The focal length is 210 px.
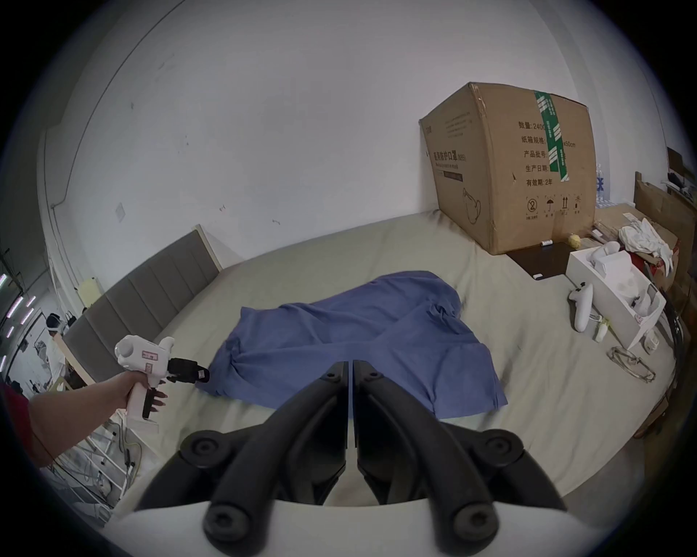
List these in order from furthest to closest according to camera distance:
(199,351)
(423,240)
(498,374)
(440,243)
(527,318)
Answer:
(423,240), (440,243), (199,351), (527,318), (498,374)

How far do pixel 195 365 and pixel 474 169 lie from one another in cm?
88.8

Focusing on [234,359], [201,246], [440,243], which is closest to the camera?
[234,359]

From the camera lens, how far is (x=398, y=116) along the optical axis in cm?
80.0

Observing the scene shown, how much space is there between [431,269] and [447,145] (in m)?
0.501

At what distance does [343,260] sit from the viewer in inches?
30.02

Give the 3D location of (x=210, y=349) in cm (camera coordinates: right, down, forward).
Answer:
(-42.3, 21.6, 51.8)

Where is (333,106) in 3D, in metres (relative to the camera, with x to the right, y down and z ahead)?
(-0.075, -0.869, 0.797)

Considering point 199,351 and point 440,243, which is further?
point 440,243

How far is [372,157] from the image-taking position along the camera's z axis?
0.930m

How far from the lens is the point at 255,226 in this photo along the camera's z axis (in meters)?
1.178

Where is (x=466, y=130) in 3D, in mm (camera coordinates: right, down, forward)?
(341, -427, 428)

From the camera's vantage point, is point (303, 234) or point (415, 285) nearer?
point (415, 285)

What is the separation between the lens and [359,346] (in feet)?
1.258

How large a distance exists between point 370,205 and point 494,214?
27.66 inches

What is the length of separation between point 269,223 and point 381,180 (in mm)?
693

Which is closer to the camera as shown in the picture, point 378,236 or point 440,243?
point 440,243

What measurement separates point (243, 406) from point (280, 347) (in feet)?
0.524

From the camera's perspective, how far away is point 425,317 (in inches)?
15.39

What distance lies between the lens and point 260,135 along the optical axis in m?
0.891

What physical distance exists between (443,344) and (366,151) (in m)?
0.969

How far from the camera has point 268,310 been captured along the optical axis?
1.994 feet

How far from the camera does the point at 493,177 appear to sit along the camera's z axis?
40.7cm
